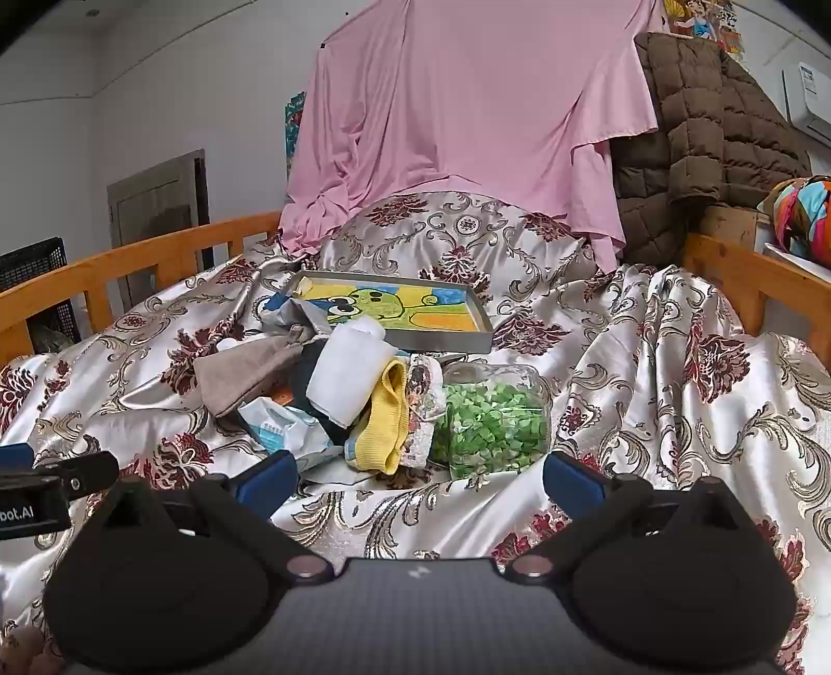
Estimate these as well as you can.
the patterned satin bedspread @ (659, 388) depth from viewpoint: 33.9cm
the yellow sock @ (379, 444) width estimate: 3.6cm
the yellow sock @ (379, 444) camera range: 31.7cm
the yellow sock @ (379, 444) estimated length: 9.3cm
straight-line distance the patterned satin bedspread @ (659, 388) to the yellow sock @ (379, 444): 28.1cm
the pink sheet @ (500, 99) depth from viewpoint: 98.5cm
